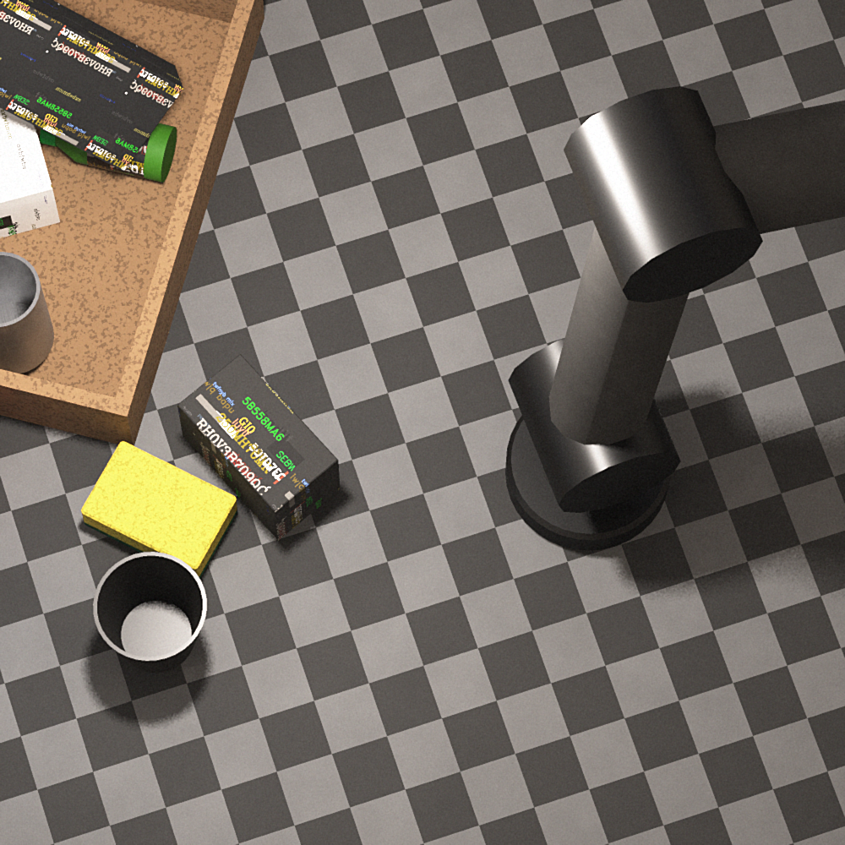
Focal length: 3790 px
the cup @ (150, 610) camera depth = 10 ft
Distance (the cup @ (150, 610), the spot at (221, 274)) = 1 ft
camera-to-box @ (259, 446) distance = 10 ft
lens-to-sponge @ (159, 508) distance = 10 ft
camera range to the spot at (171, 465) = 10 ft
